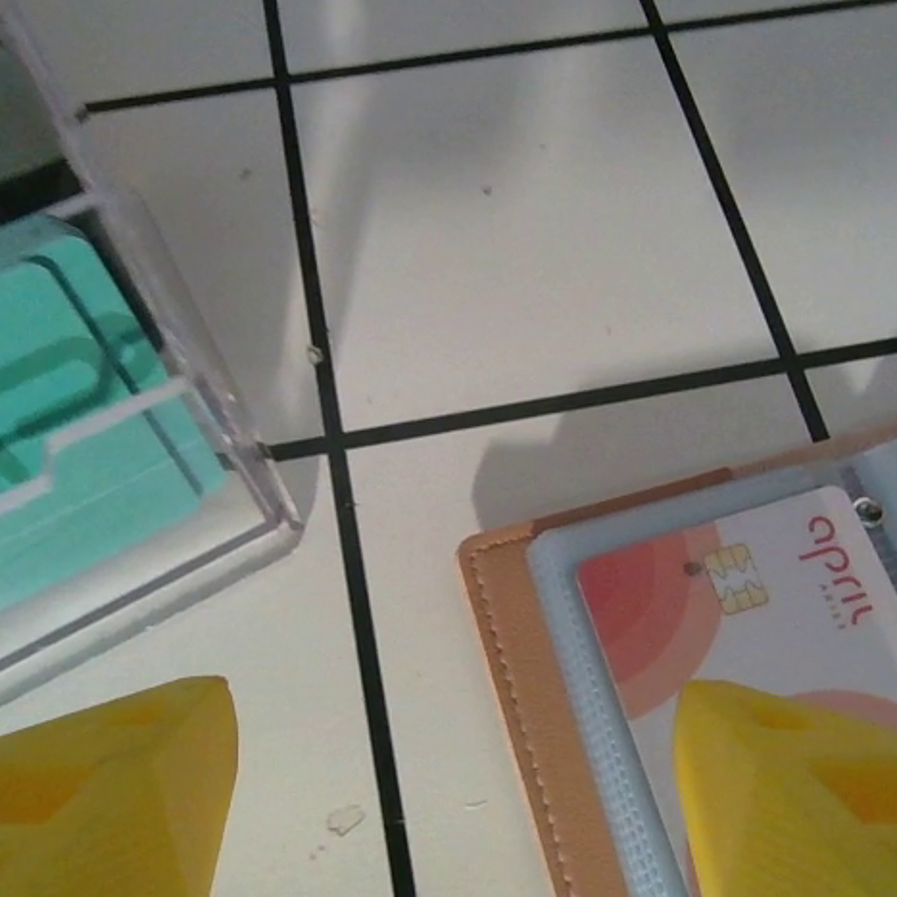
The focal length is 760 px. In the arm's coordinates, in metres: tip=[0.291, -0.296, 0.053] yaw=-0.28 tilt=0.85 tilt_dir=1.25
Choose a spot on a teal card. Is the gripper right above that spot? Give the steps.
Teal card: pixel (4, 436)
Going straight down, the gripper lands at: (439, 727)
Error right in the image ≈ -0.071 m
Error up in the image ≈ 0.042 m
Image right, in the arm's axes = (cos(yaw), sin(yaw)) = (cos(-0.28), sin(-0.28)) = (0.961, -0.276)
Image up, in the arm's axes = (-sin(yaw), cos(yaw)) = (0.276, 0.961)
Move = error right * image right + error up * image up = -0.071 * (0.961, -0.276) + 0.042 * (0.276, 0.961) = (-0.057, 0.060) m
New position = tip + move = (0.291, -0.296) + (-0.057, 0.060) = (0.234, -0.236) m
Distance to move = sqrt((-0.057)^2 + 0.060^2) = 0.083 m
Lined up (within 0.02 m)? 0.083 >= 0.02, so no
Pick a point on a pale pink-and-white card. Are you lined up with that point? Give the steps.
Pale pink-and-white card: pixel (753, 590)
Going straight down, the gripper lands at: (439, 727)
Error right in the image ≈ 0.057 m
Error up in the image ≈ 0.024 m
Image right, in the arm's axes = (cos(yaw), sin(yaw)) = (cos(-0.28), sin(-0.28)) = (0.961, -0.276)
Image up, in the arm's axes = (-sin(yaw), cos(yaw)) = (0.276, 0.961)
Move = error right * image right + error up * image up = 0.057 * (0.961, -0.276) + 0.024 * (0.276, 0.961) = (0.061, 0.007) m
New position = tip + move = (0.291, -0.296) + (0.061, 0.007) = (0.352, -0.289) m
Distance to move = sqrt(0.061^2 + 0.007^2) = 0.061 m
Lined up (within 0.02 m)? 0.061 >= 0.02, so no
